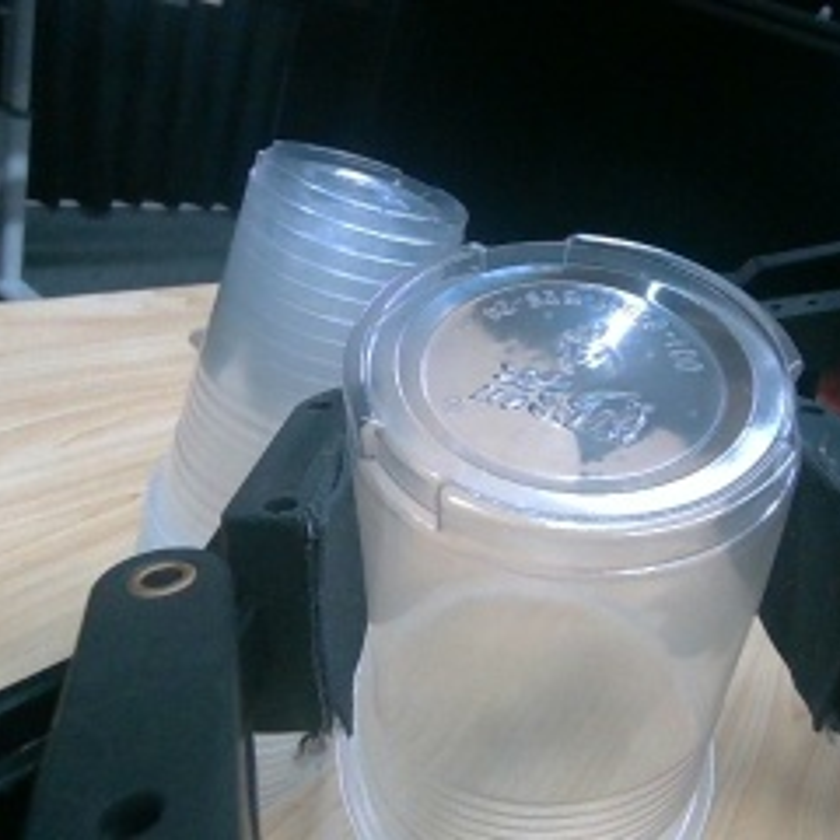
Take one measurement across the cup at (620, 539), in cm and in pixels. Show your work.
Physical size ≈ 4.5 cm
Edge pixels: (360, 537), (773, 541)
Size in the image = √((773 − 360)² + (541 − 537)²) = 413 px
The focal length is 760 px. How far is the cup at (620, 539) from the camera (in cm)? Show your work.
Depth = focal length × physical size / size in the image = 760 × 4.5 / 413 = 8.3 cm
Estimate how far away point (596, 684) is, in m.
0.084
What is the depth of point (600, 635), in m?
0.081
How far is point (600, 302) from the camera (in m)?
0.097
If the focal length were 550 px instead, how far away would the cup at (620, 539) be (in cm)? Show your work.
Depth = focal length × physical size / size in the image = 550 × 4.5 / 413 = 6.0 cm
